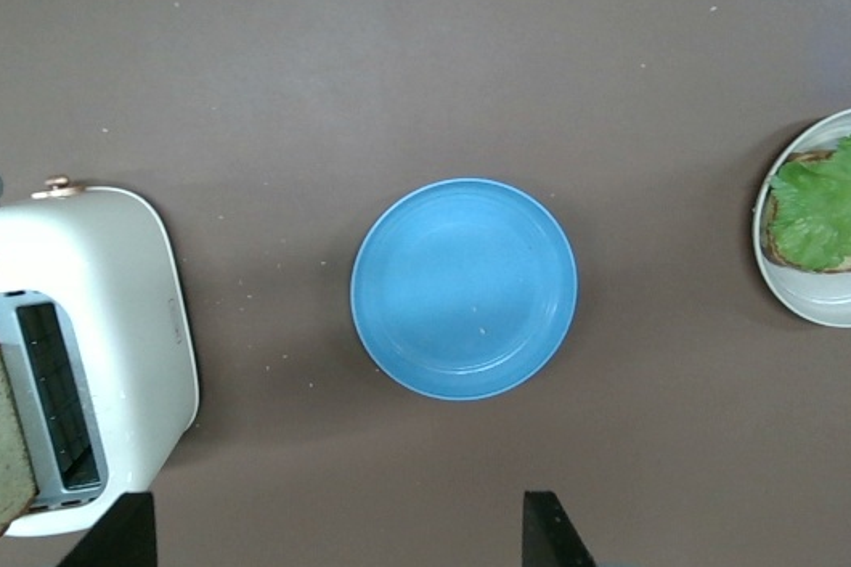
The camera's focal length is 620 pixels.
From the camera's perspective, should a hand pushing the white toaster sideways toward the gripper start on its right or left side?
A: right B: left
B
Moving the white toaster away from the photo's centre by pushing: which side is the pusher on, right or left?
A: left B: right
B
